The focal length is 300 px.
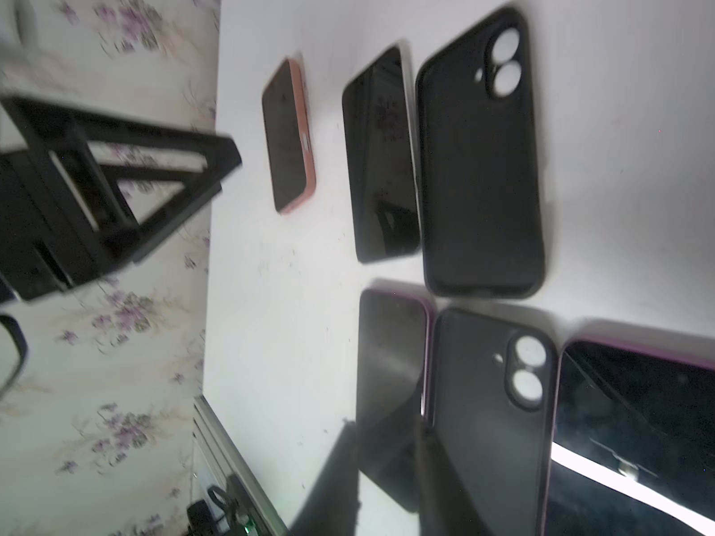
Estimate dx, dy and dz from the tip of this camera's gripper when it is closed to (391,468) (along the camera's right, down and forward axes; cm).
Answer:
(1.9, 9.2, 13.3)

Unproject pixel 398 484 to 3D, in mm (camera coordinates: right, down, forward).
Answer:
(32, 151, 224)

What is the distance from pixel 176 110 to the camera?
0.56 meters

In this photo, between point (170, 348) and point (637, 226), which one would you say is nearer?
point (637, 226)

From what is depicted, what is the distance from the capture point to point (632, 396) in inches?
4.76

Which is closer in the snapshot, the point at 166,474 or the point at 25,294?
the point at 25,294

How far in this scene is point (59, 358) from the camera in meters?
0.52

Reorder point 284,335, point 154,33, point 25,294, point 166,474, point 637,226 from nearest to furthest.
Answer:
point 637,226 → point 25,294 → point 284,335 → point 154,33 → point 166,474

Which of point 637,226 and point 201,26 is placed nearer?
point 637,226

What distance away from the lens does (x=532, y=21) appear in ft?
0.52

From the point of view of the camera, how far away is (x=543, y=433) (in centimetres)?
15.0

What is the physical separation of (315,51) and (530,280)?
301mm

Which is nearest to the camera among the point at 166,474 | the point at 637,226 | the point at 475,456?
the point at 637,226

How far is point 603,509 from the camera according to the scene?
0.427 feet

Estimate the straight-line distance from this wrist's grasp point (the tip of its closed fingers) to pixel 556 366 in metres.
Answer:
0.11

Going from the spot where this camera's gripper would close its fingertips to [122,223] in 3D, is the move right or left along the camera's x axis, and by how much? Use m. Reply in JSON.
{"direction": "left", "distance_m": 0.108}

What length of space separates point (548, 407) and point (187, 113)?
0.67 meters

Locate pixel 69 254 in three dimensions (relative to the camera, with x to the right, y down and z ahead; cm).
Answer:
(-11.5, -0.5, 13.0)

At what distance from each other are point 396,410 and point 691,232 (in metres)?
0.19

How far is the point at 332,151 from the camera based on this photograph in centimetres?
29.5

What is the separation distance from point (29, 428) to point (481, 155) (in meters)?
0.73

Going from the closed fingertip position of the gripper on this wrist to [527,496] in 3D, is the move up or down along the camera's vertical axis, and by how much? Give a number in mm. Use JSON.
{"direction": "down", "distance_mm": 66}

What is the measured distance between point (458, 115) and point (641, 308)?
0.14 metres

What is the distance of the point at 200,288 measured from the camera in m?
0.63

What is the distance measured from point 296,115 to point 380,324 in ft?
0.74

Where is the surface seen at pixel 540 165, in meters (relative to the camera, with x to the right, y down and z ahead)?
(0.099, -0.051, 0.155)

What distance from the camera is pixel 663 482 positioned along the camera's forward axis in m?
0.11
